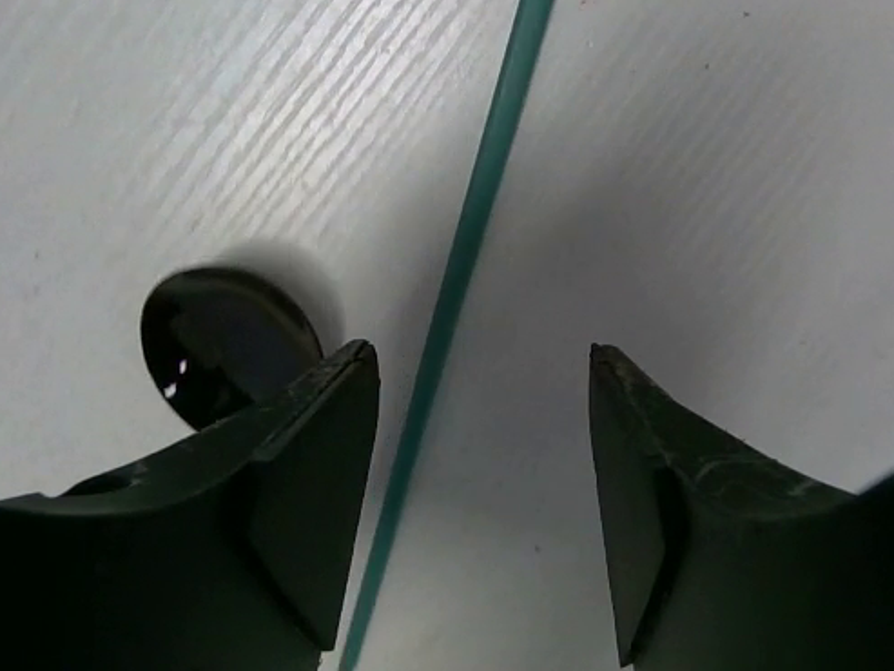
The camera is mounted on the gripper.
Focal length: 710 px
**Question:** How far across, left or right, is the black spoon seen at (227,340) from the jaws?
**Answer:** 2.1 inches to the left to line up with the black spoon seen at (227,340).

